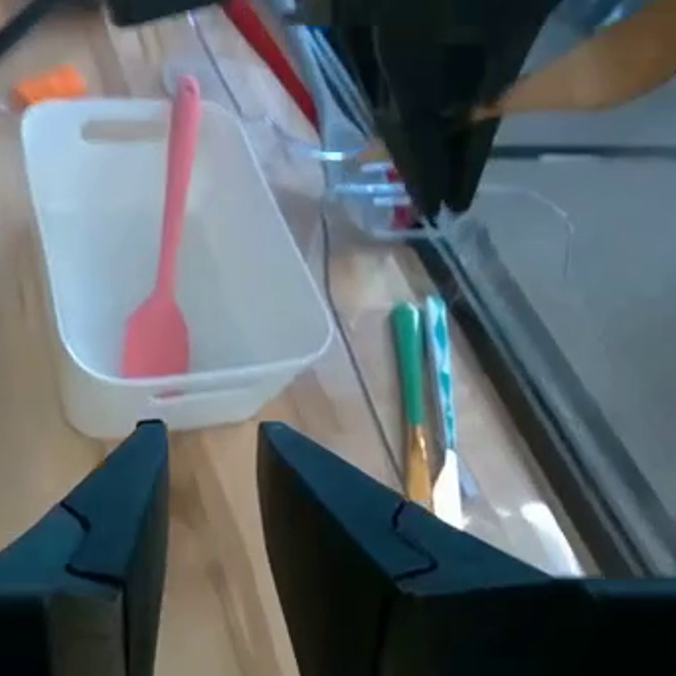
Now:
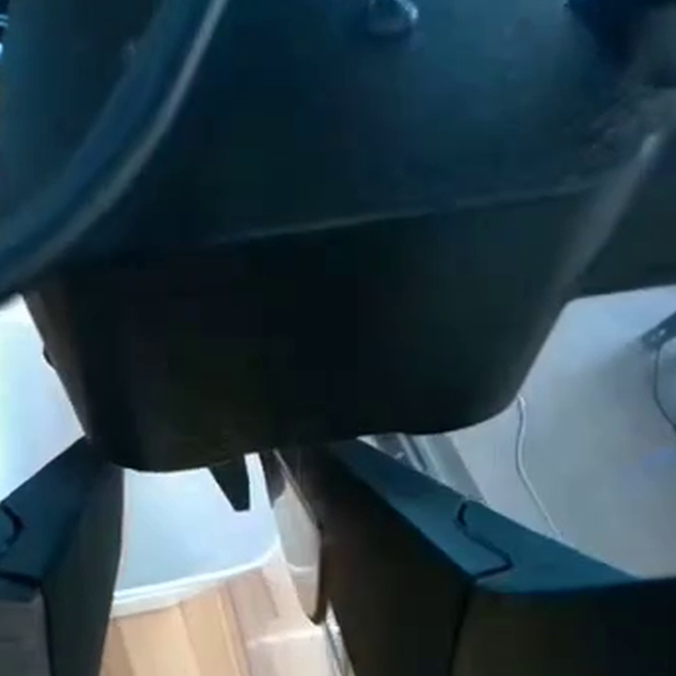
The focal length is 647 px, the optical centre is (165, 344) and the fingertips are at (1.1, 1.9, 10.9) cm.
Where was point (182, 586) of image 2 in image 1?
[252, 380]
